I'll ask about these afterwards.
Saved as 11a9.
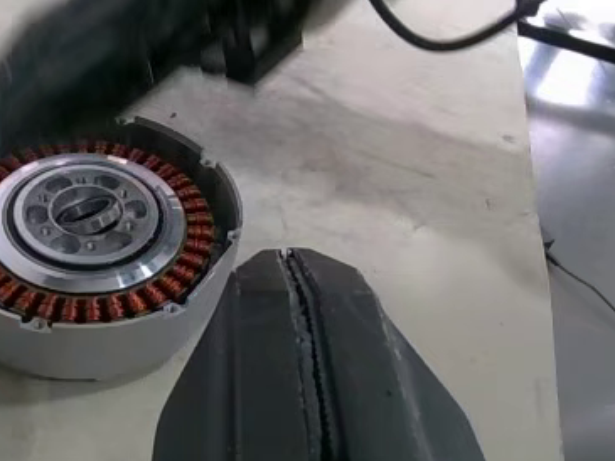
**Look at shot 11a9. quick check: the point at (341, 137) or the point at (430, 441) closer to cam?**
It's the point at (430, 441).

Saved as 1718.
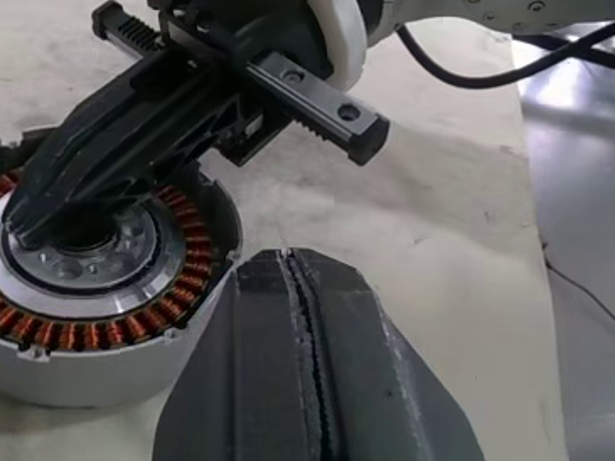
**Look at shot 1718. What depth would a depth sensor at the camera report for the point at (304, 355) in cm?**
7.0 centimeters.

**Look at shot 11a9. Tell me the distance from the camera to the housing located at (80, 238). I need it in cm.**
It's 15.0 centimeters away.

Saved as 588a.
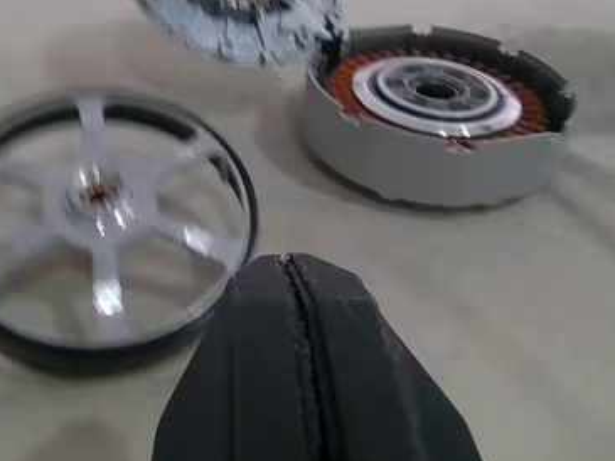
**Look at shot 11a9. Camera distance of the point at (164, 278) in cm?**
That's 15.3 centimeters.

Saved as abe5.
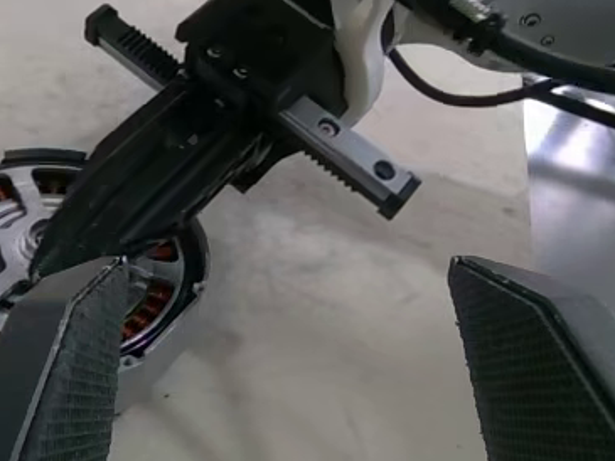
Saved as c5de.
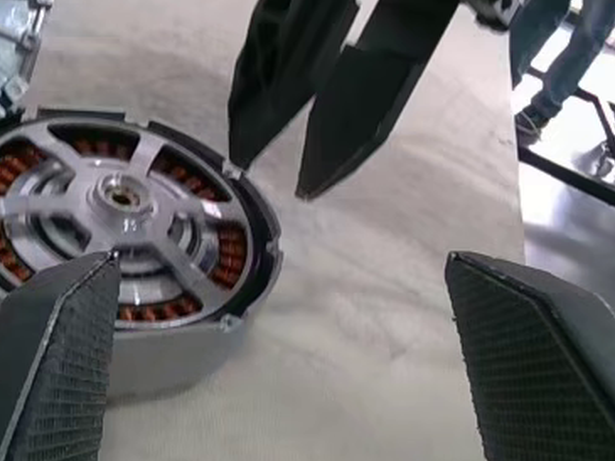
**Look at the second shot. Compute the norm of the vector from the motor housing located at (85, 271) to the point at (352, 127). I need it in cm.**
It comes to 7.9 centimeters.

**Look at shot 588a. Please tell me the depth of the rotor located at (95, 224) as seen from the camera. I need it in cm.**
14.8 centimeters or so.

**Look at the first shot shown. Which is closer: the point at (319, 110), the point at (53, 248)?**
The point at (53, 248), it seems.

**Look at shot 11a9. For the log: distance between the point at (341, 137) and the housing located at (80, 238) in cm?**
It comes to 12.4 centimeters.

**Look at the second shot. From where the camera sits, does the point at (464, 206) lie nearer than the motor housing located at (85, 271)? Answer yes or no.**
no

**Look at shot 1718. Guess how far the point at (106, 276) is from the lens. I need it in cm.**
17.3 centimeters, roughly.

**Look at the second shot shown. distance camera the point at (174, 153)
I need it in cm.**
The depth is 18.2 centimeters.

